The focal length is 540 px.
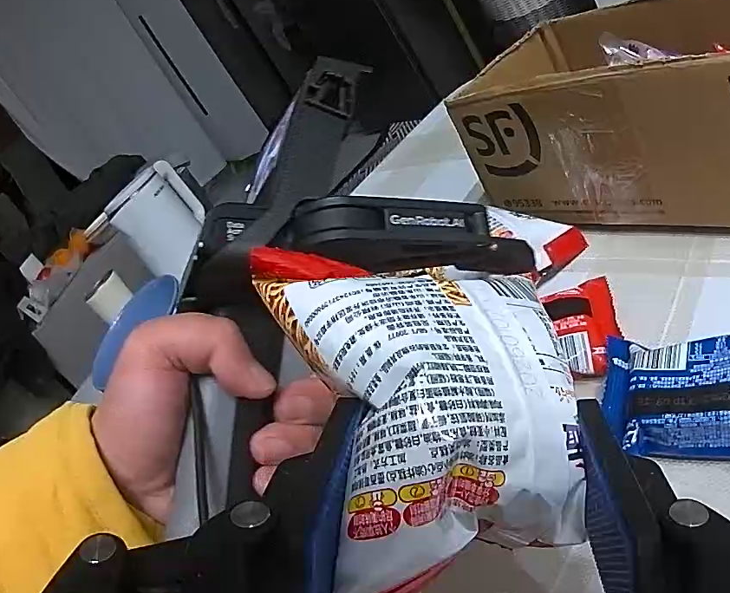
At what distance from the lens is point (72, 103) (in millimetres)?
2912

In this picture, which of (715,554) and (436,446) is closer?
(715,554)

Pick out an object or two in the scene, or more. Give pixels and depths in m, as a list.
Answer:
- box (634, 142): 0.249 m
- blue packet (694, 402): 0.172 m
- red packet (582, 324): 0.239 m

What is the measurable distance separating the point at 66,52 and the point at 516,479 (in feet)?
12.228

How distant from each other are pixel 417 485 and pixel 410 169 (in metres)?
0.489

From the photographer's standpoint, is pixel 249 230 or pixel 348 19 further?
pixel 348 19

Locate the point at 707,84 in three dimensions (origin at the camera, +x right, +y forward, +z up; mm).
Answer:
(153, 194, 99)

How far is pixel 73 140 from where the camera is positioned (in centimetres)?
295.8

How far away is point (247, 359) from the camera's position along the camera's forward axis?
0.605ft

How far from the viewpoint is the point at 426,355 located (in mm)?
112

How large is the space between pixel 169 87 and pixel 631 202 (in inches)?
142.31

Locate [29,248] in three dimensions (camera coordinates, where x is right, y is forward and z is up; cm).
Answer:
(-110.1, 148.7, 14.4)

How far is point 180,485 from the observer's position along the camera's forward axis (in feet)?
0.616

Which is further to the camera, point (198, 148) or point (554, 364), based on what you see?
point (198, 148)

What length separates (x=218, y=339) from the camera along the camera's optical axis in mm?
185

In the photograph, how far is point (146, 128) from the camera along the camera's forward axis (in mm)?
3238

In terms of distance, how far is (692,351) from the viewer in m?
0.189

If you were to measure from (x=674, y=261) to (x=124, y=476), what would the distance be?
0.947 feet
